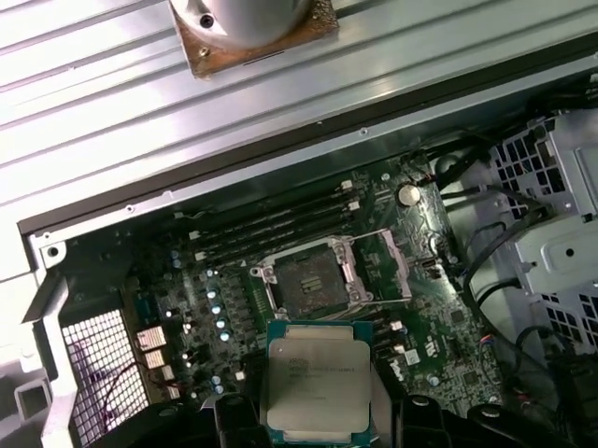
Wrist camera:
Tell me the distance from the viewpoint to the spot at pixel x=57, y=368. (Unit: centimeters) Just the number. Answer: 21.8
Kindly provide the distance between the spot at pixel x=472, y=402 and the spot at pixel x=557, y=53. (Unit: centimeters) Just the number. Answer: 29.6
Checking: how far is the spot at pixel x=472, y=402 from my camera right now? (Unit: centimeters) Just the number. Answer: 34.3
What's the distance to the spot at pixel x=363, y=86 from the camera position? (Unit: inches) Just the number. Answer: 14.9
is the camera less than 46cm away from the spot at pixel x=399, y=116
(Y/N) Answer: Y
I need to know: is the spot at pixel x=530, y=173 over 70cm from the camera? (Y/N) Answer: N
